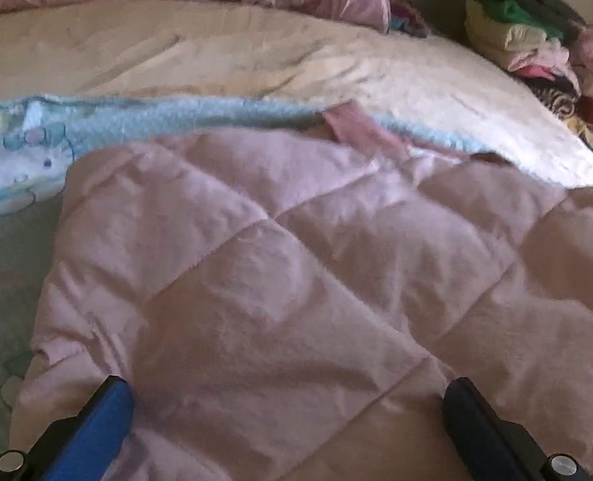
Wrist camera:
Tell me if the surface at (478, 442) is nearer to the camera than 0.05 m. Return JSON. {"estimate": false}
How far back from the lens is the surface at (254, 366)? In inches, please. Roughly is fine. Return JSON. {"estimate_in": 4}
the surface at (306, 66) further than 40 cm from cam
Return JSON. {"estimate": true}
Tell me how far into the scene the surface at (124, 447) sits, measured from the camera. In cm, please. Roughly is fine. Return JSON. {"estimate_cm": 8}
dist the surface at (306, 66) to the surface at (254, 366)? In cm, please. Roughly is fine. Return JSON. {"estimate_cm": 52}
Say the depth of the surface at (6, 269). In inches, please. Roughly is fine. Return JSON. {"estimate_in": 7}
